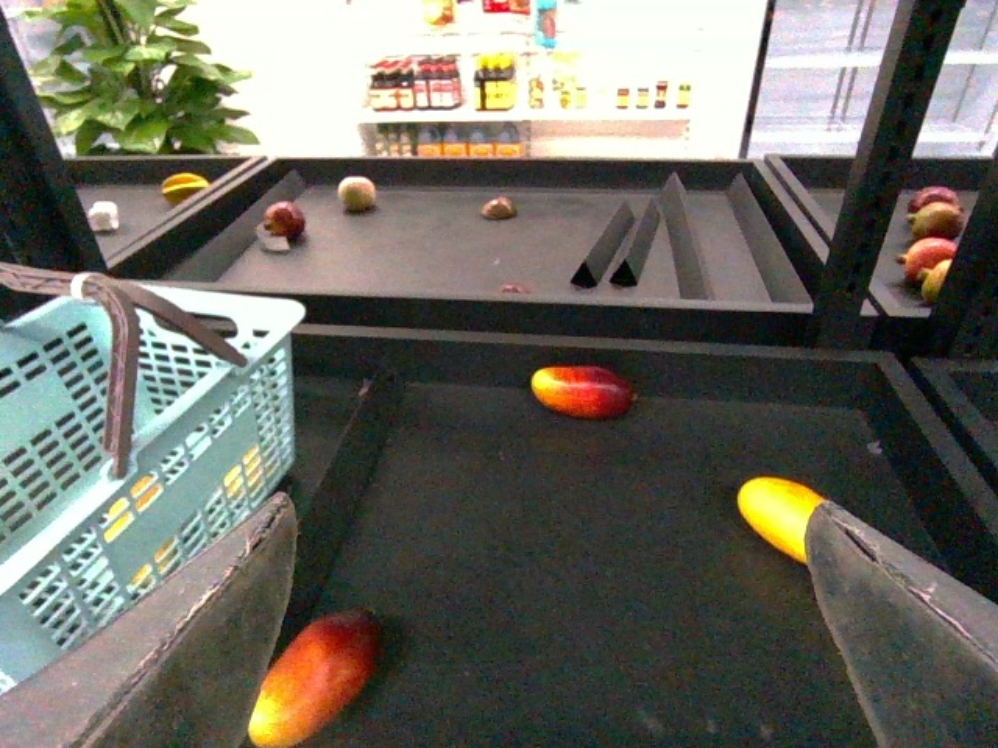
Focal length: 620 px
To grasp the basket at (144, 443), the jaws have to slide left.
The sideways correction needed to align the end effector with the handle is 25.8 centimetres left.
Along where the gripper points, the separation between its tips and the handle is 30.0 centimetres.
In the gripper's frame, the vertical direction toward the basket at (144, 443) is down.
